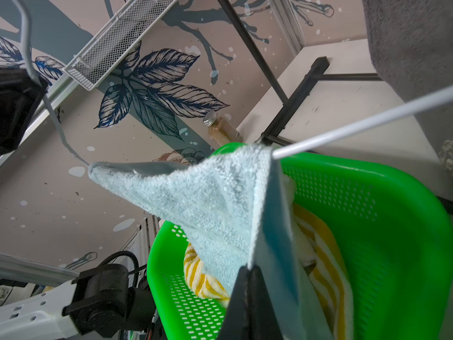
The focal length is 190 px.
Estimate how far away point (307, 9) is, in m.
0.585
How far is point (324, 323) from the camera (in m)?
0.200
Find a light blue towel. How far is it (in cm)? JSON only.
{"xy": [221, 197], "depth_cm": 10.1}
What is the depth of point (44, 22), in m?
0.410
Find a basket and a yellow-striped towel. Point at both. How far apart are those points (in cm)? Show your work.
Basket: pixel (386, 218), depth: about 21.4 cm
Yellow-striped towel: pixel (328, 277), depth: about 21.8 cm
Offset across the image: about 8.8 cm
Depth offset = 21.8 - 21.4 = 0.4 cm
Distance = sqrt(offset across the image^2 + depth offset^2) = sqrt(8.8^2 + 0.4^2) = 8.8 cm
